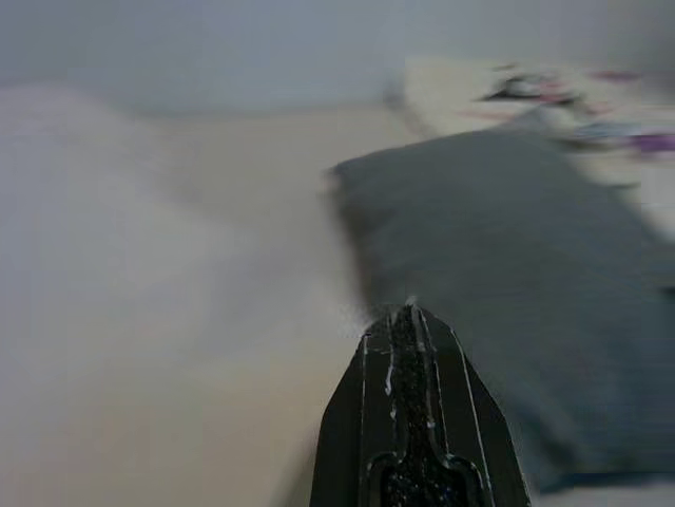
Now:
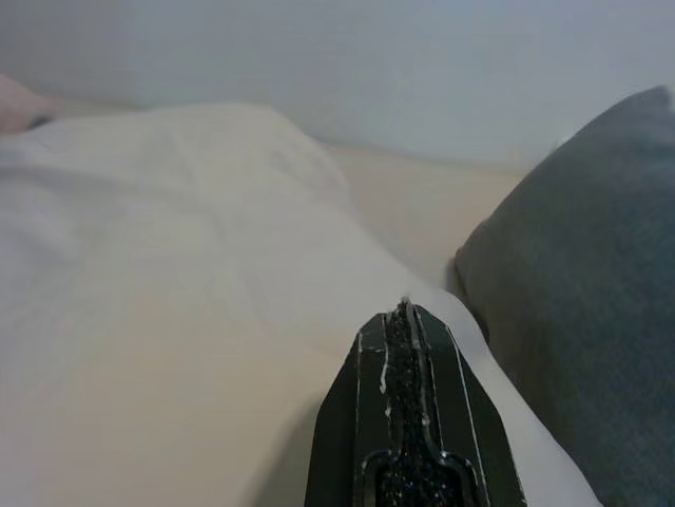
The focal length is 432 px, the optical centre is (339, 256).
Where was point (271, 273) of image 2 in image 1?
[49, 258]
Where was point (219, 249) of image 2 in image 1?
out of view
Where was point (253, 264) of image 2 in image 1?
[27, 255]
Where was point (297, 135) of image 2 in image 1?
[105, 114]
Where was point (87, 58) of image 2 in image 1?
out of view
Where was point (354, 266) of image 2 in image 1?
[149, 228]
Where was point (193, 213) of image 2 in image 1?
out of view
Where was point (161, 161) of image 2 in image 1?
out of view
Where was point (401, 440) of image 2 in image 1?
on the gripper
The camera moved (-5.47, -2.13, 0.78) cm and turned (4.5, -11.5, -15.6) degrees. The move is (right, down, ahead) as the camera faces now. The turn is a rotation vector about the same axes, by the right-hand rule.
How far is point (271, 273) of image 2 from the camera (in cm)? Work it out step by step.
In image 1: (49, 258)
Lens distortion: small
Without the rotation = (49, 258) rotated by (-4.5, 11.5, 15.6) degrees = (165, 231)
Shift in x = 165 − 271 = -106 px
Pixels from centre = 165 − 339 = -174 px
Depth = (focal length × move right − pixels from centre × move ahead) / shift = (432 × (-5.47) − (-174) × 0.78) / (-106) = (-2363.04 − (-135.72)) / (-106) = -2227.32 / (-106) = 21.0 cm
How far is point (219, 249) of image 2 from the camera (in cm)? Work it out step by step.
In image 1: out of view, so can't triangulate
Depth by eye ≈ 21.6 cm
